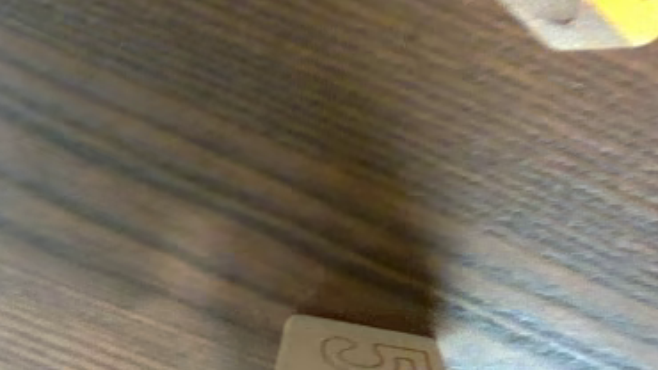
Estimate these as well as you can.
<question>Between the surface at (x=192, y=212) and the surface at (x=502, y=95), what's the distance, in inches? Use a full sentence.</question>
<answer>The straight-line distance between the surface at (x=192, y=212) and the surface at (x=502, y=95) is 2.4in.</answer>
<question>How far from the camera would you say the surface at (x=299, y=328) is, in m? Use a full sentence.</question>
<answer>The range from the camera to the surface at (x=299, y=328) is 0.106m.</answer>
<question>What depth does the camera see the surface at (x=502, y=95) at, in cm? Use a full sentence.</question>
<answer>The estimated depth of the surface at (x=502, y=95) from the camera is 10.4cm.</answer>
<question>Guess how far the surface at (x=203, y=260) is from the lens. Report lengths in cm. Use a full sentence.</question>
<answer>The surface at (x=203, y=260) sits 11.0cm from the camera.</answer>
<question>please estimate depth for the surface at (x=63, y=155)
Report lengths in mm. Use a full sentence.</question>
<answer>From where the picture was taken, the surface at (x=63, y=155) is about 107mm away.</answer>
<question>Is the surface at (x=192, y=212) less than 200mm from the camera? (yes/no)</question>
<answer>Yes</answer>
